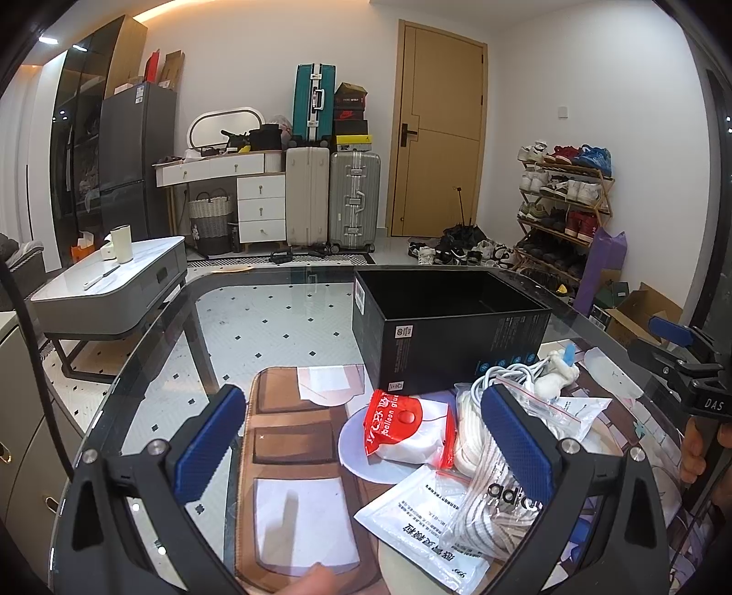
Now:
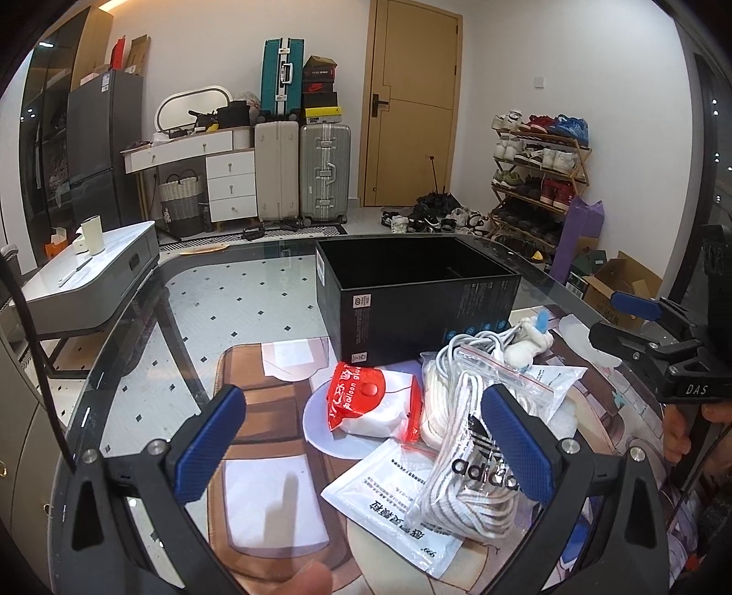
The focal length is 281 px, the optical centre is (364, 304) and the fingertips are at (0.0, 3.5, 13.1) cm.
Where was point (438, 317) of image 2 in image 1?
[473, 349]
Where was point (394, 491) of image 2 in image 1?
[427, 515]
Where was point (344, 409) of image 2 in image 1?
[382, 435]
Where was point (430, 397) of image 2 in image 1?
[464, 426]
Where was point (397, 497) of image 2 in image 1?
[429, 521]
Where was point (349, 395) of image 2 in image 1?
[387, 422]
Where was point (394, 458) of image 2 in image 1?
[428, 484]
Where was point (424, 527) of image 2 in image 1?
[455, 549]
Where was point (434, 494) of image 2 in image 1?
[470, 517]
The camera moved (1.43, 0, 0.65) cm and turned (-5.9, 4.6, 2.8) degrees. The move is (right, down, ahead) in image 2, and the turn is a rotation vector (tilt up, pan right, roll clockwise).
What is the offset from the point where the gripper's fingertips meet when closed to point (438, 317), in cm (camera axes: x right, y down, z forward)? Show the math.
Same point in image 1: (473, 349)
Lens distortion: too large to triangulate
Estimated depth ≈ 22.4 cm
Right of the camera ≈ 6.1 cm
Down from the camera ≈ 1.1 cm
From the fingertips = (right, down, depth) − fingertips = (6.1, 1.1, 22.4) − (0.0, 3.5, 13.1) = (6.1, -2.4, 9.3) cm
Between the fingers? no
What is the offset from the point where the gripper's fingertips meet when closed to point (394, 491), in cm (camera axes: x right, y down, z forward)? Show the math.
Same point in image 1: (427, 515)
Lens distortion: too large to triangulate
Estimated depth ≈ 13.5 cm
Right of the camera ≈ 1.7 cm
Down from the camera ≈ 10.8 cm
From the fingertips = (right, down, depth) − fingertips = (1.7, 10.8, 13.5) − (0.0, 3.5, 13.1) = (1.7, 7.3, 0.4) cm
Between the fingers? no
